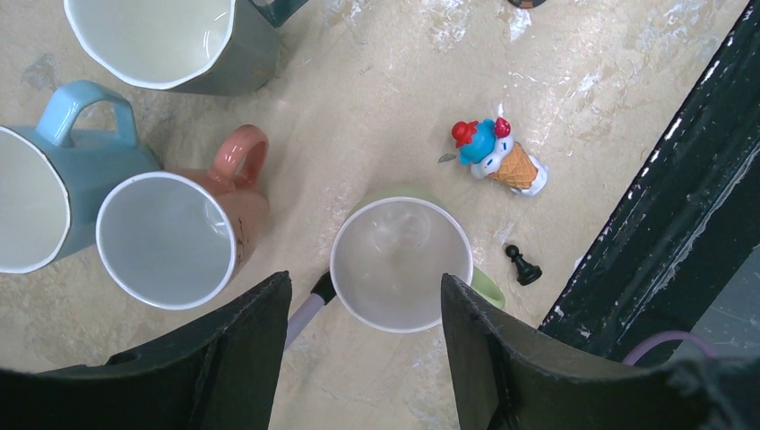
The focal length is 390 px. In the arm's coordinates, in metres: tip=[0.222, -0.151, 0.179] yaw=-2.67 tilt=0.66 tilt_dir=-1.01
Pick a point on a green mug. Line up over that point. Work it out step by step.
Green mug: pixel (401, 264)
Going straight down, the gripper lands at: (388, 210)
Offset right in the picture ≈ 0.011 m
Offset up in the picture ≈ -0.044 m
Picture right, in the arm's axes = (cos(yaw), sin(yaw)) = (cos(-2.67), sin(-2.67)) = (-0.891, -0.454)
Picture up, in the arm's axes = (-sin(yaw), cos(yaw)) = (0.454, -0.891)
Move = offset right * picture right + offset up * picture up = 0.011 * (-0.891, -0.454) + (-0.044) * (0.454, -0.891) = (-0.030, 0.034) m
New position = tip + move = (0.222, -0.151) + (-0.030, 0.034) = (0.192, -0.117) m
Distance to move = sqrt((-0.030)^2 + 0.034^2) = 0.045 m
Lined up already (within 0.02 m)? 0.045 >= 0.02, so no
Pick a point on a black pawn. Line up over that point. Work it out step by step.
Black pawn: pixel (522, 265)
Going straight down, the gripper lands at: (388, 210)
Offset right in the picture ≈ 0.108 m
Offset up in the picture ≈ -0.041 m
Picture right, in the arm's axes = (cos(yaw), sin(yaw)) = (cos(-2.67), sin(-2.67)) = (-0.891, -0.454)
Picture up, in the arm's axes = (-sin(yaw), cos(yaw)) = (0.454, -0.891)
Move = offset right * picture right + offset up * picture up = 0.108 * (-0.891, -0.454) + (-0.041) * (0.454, -0.891) = (-0.115, -0.013) m
New position = tip + move = (0.222, -0.151) + (-0.115, -0.013) = (0.107, -0.164) m
Distance to move = sqrt((-0.115)^2 + (-0.013)^2) = 0.116 m
Lined up already (within 0.02 m)? 0.116 >= 0.02, so no
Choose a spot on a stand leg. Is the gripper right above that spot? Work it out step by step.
Stand leg: pixel (309, 305)
Going straight down, the gripper lands at: (388, 210)
Offset right in the picture ≈ -0.058 m
Offset up in the picture ≈ -0.069 m
Picture right, in the arm's axes = (cos(yaw), sin(yaw)) = (cos(-2.67), sin(-2.67)) = (-0.891, -0.454)
Picture up, in the arm's axes = (-sin(yaw), cos(yaw)) = (0.454, -0.891)
Move = offset right * picture right + offset up * picture up = -0.058 * (-0.891, -0.454) + (-0.069) * (0.454, -0.891) = (0.020, 0.088) m
New position = tip + move = (0.222, -0.151) + (0.020, 0.088) = (0.242, -0.063) m
Distance to move = sqrt(0.020^2 + 0.088^2) = 0.090 m
Lined up (within 0.02 m)? 0.090 >= 0.02, so no
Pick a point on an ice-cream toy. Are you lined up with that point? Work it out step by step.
Ice-cream toy: pixel (497, 157)
Going straight down, the gripper lands at: (388, 210)
Offset right in the picture ≈ 0.076 m
Offset up in the picture ≈ 0.045 m
Picture right, in the arm's axes = (cos(yaw), sin(yaw)) = (cos(-2.67), sin(-2.67)) = (-0.891, -0.454)
Picture up, in the arm's axes = (-sin(yaw), cos(yaw)) = (0.454, -0.891)
Move = offset right * picture right + offset up * picture up = 0.076 * (-0.891, -0.454) + 0.045 * (0.454, -0.891) = (-0.047, -0.075) m
New position = tip + move = (0.222, -0.151) + (-0.047, -0.075) = (0.175, -0.226) m
Distance to move = sqrt((-0.047)^2 + (-0.075)^2) = 0.089 m
Lined up (within 0.02 m)? 0.089 >= 0.02, so no
